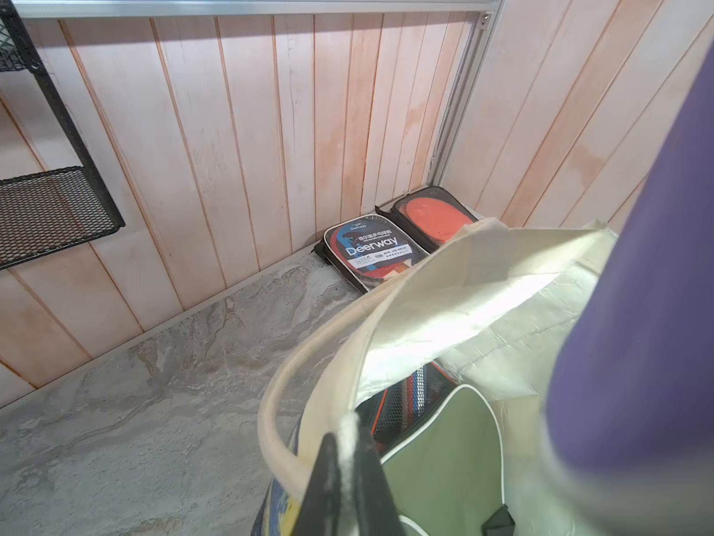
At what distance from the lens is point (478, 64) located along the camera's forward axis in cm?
64.3

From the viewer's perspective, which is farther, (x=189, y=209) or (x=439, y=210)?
(x=439, y=210)

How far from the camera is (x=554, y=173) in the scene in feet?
2.121

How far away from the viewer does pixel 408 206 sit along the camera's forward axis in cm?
66.7

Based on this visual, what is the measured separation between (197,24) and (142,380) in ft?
1.338

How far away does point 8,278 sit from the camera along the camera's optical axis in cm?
30.9

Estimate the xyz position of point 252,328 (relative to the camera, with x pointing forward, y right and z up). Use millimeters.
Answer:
(459, -163, -88)

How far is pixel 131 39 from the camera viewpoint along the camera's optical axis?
0.286m

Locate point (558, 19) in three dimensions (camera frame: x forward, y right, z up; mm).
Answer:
(541, 350, 403)

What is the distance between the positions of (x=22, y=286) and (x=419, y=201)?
65.1cm

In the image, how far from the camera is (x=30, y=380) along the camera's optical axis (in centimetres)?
37.4

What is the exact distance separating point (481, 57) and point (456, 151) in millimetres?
187

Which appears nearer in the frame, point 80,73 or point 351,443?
point 351,443

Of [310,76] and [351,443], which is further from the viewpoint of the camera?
[310,76]

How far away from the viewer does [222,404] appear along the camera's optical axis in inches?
15.12

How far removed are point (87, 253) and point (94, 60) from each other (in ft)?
0.649

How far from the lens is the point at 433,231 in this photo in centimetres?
62.3

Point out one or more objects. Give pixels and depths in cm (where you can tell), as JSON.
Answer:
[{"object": "back wall", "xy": [227, 139], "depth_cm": 40.0}, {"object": "bag", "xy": [459, 288]}]
